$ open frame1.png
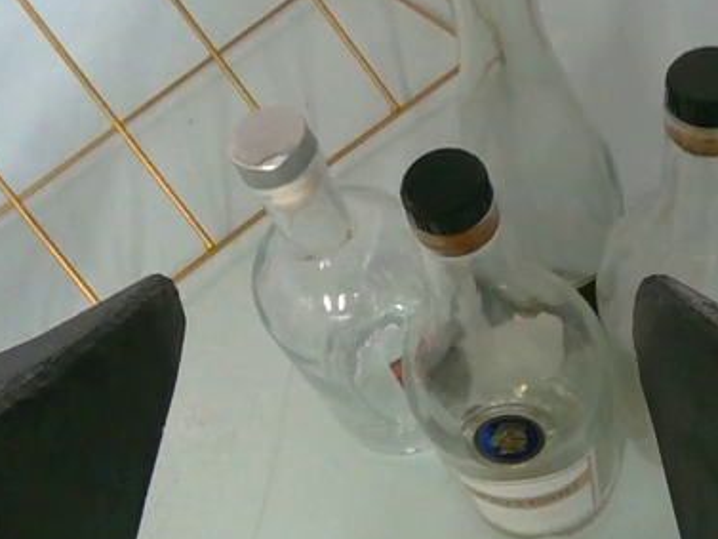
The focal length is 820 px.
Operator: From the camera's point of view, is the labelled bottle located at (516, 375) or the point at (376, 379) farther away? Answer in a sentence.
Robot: Of the two, the point at (376, 379) and the labelled bottle located at (516, 375), the farther is the point at (376, 379).
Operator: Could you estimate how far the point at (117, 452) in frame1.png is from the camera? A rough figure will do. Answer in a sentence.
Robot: Measured from the camera, the point at (117, 452) in frame1.png is 12 cm away.
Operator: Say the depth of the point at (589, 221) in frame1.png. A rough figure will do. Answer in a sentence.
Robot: The camera sees the point at (589, 221) in frame1.png at a depth of 37 cm.
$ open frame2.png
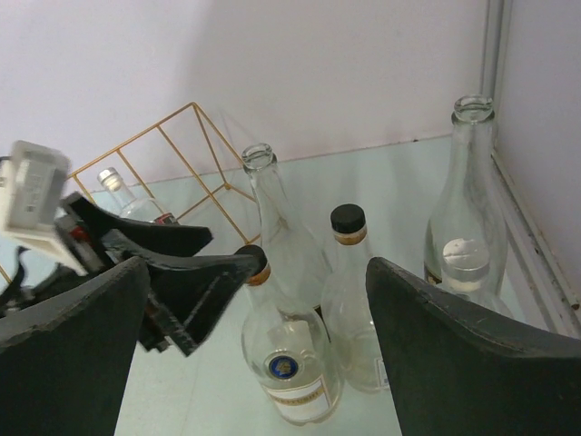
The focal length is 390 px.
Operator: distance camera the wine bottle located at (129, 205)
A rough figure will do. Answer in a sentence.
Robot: The wine bottle located at (129, 205) is at a depth of 61 cm.
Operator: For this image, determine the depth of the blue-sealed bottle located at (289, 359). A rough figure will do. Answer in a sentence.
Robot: By my estimate, the blue-sealed bottle located at (289, 359) is 37 cm from the camera.
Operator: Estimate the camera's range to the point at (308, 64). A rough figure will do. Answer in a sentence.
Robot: The range from the camera to the point at (308, 64) is 76 cm.
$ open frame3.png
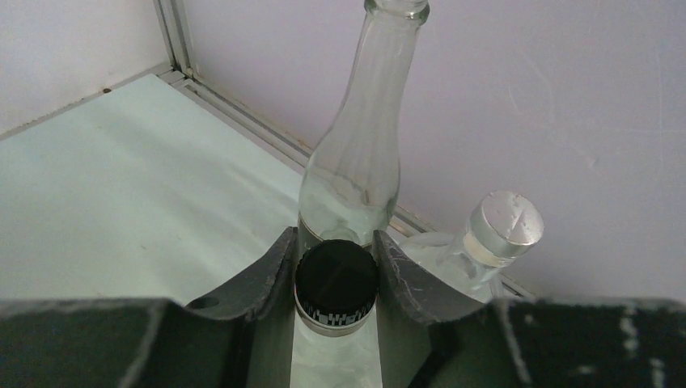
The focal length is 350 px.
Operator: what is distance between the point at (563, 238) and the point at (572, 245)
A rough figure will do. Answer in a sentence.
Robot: Taking depth into account, the point at (563, 238) and the point at (572, 245) are 1 cm apart.
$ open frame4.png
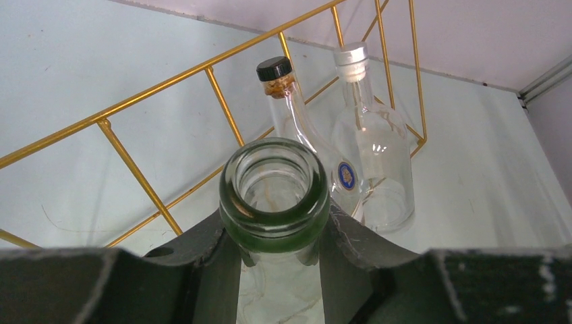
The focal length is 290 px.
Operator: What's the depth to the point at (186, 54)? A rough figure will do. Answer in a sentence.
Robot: The depth of the point at (186, 54) is 50 cm.
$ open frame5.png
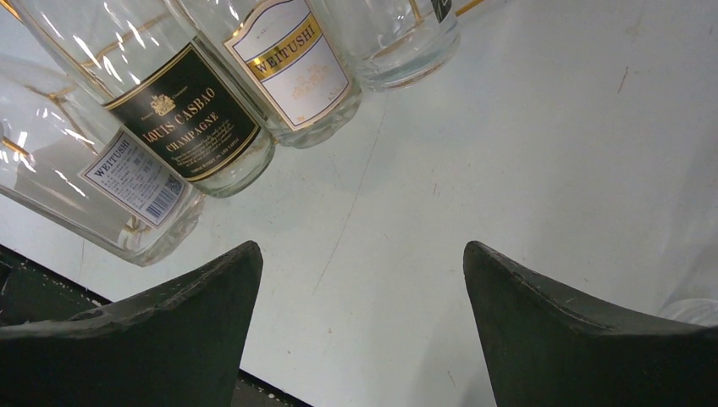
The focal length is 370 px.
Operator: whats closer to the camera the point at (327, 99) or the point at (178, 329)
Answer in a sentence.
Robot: From the camera's viewpoint, the closer of the point at (327, 99) and the point at (178, 329) is the point at (178, 329).
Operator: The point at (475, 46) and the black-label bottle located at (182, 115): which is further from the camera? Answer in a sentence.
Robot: Out of the point at (475, 46) and the black-label bottle located at (182, 115), the one further from the camera is the point at (475, 46).
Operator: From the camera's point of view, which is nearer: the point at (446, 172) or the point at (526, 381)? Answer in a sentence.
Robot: From the camera's viewpoint, the closer of the point at (446, 172) and the point at (526, 381) is the point at (526, 381).
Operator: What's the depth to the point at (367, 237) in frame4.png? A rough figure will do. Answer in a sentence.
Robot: In camera coordinates, the point at (367, 237) in frame4.png has a depth of 9 cm.
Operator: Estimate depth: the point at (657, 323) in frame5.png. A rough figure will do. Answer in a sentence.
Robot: The range from the camera to the point at (657, 323) in frame5.png is 7 cm.
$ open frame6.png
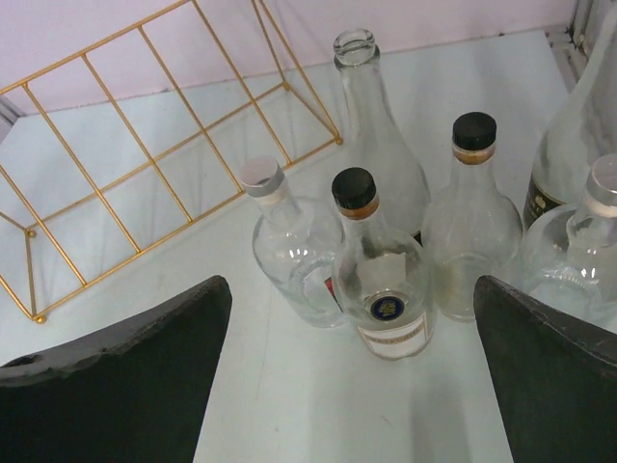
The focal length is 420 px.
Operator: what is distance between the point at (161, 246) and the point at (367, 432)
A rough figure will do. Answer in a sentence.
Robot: As the crow flies, the point at (161, 246) to the point at (367, 432) is 40 cm.
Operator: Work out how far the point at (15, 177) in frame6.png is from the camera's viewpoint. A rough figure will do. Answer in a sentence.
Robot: The z-distance from the camera to the point at (15, 177) in frame6.png is 86 cm.
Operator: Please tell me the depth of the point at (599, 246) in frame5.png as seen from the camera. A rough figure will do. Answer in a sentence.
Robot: Seen from the camera, the point at (599, 246) in frame5.png lies at a depth of 32 cm.
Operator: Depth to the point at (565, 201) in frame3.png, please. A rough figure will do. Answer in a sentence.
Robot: The camera is separated from the point at (565, 201) in frame3.png by 36 cm.
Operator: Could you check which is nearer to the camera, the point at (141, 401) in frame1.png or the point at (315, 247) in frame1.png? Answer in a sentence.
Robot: Looking at the point at (141, 401) in frame1.png and the point at (315, 247) in frame1.png, what sits nearer the lens is the point at (141, 401) in frame1.png.
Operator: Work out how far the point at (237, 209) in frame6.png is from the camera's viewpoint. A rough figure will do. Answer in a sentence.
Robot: The camera depth at the point at (237, 209) in frame6.png is 64 cm.
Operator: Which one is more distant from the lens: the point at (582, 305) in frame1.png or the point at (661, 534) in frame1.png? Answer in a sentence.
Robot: Of the point at (582, 305) in frame1.png and the point at (661, 534) in frame1.png, the one sitting further away is the point at (661, 534) in frame1.png.
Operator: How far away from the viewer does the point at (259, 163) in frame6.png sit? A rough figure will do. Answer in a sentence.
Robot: The distance from the camera to the point at (259, 163) in frame6.png comes out to 34 cm.
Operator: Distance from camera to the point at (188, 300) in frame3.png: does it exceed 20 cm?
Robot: Yes
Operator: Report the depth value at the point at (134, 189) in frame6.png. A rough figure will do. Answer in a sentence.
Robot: The point at (134, 189) in frame6.png appears at a camera distance of 73 cm.
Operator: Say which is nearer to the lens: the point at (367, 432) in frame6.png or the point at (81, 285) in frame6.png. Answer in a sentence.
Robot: Measured from the camera, the closer of the point at (367, 432) in frame6.png and the point at (81, 285) in frame6.png is the point at (367, 432) in frame6.png.
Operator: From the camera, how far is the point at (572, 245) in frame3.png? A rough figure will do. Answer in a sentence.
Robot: The point at (572, 245) in frame3.png is at a depth of 38 cm.
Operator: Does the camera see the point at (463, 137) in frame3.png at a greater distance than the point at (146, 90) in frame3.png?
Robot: No
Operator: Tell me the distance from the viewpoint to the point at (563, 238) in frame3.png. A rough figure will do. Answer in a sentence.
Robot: The distance from the camera to the point at (563, 238) in frame3.png is 38 cm.
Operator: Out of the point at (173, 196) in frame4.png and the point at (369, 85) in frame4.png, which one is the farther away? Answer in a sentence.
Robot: Of the point at (173, 196) in frame4.png and the point at (369, 85) in frame4.png, the more distant from the viewpoint is the point at (173, 196) in frame4.png.
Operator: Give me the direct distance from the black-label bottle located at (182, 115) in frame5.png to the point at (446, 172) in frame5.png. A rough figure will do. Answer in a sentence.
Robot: In the real scene, the black-label bottle located at (182, 115) in frame5.png and the point at (446, 172) in frame5.png are separated by 22 cm, point to point.
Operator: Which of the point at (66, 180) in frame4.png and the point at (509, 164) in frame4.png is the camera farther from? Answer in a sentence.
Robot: In terms of distance to the camera, between the point at (66, 180) in frame4.png and the point at (509, 164) in frame4.png the larger belongs to the point at (509, 164) in frame4.png.
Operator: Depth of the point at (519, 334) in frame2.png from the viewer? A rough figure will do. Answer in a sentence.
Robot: The camera depth at the point at (519, 334) in frame2.png is 8 cm.
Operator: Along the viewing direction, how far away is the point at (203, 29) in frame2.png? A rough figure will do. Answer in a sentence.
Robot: Relative to the camera, the point at (203, 29) in frame2.png sits at a depth of 73 cm.
